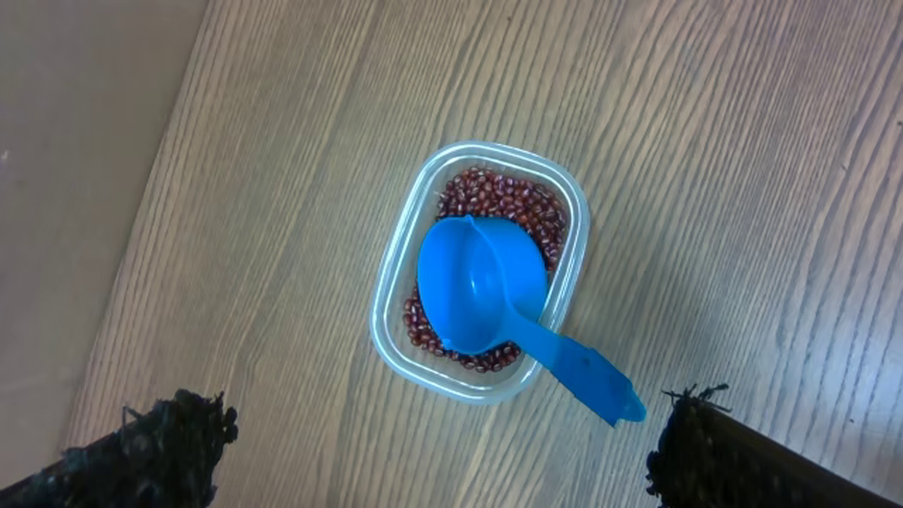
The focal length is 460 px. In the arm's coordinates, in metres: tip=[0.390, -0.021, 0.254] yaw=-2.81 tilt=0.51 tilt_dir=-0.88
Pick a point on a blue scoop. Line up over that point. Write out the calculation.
Blue scoop: at (481, 268)
Where the gripper would land: (505, 328)
Gap right in the picture ≈ -0.019 m
Gap up in the picture ≈ 0.033 m
Picture right, in the arm's axes = (cos(yaw), sin(yaw)) = (cos(-2.81), sin(-2.81)) = (-0.946, -0.326)
Picture up, in the arm's axes = (-sin(yaw), cos(yaw)) = (0.326, -0.946)
Move = gap right · picture right + gap up · picture up = -0.019 · (-0.946, -0.326) + 0.033 · (0.326, -0.946) = (0.029, -0.025) m
New position = tip + move = (0.390, -0.021) + (0.029, -0.025) = (0.419, -0.046) m
Distance to move = √(0.029² + (-0.025)²) = 0.038 m
Lined up before moving (within 0.02 m)? 0.038 ≥ 0.02, so no
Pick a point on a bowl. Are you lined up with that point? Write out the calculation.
Bowl: at (471, 387)
Where the gripper would land: (505, 328)
Gap right in the picture ≈ -0.023 m
Gap up in the picture ≈ -0.042 m
Picture right, in the arm's axes = (cos(yaw), sin(yaw)) = (cos(-2.81), sin(-2.81)) = (-0.946, -0.326)
Picture up, in the arm's axes = (-sin(yaw), cos(yaw)) = (0.326, -0.946)
Move = gap right · picture right + gap up · picture up = -0.023 · (-0.946, -0.326) + (-0.042) · (0.326, -0.946) = (0.008, 0.047) m
New position = tip + move = (0.390, -0.021) + (0.008, 0.047) = (0.398, 0.026) m
Distance to move = √(0.008² + 0.047²) = 0.048 m
Lined up (within 0.02 m)? 0.048 ≥ 0.02, so no
